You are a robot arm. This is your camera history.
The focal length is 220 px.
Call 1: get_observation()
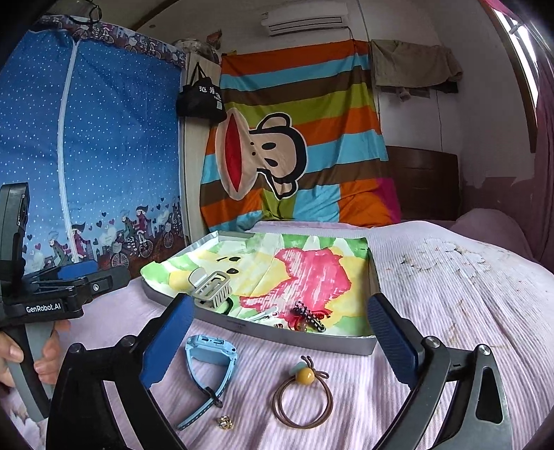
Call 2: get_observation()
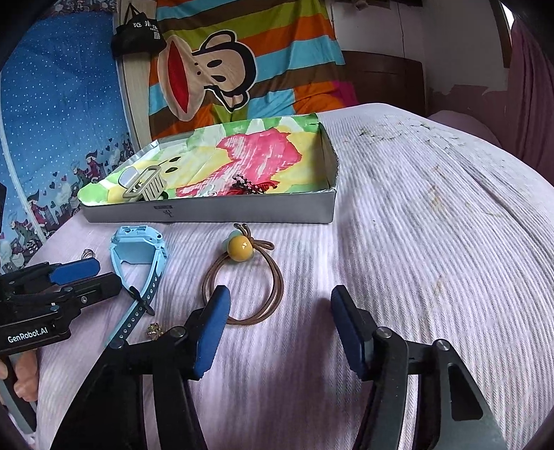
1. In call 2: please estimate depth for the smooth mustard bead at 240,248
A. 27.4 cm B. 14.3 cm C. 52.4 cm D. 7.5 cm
B. 14.3 cm
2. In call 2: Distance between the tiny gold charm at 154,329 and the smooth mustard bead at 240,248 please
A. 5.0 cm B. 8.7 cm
B. 8.7 cm
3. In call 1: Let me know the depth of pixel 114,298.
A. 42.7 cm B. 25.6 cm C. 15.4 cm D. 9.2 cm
B. 25.6 cm
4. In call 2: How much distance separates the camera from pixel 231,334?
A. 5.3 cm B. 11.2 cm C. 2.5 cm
B. 11.2 cm
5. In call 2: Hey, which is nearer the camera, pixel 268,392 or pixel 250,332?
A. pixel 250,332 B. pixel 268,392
B. pixel 268,392
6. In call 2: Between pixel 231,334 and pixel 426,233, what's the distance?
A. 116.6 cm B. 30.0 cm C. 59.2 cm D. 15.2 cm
D. 15.2 cm
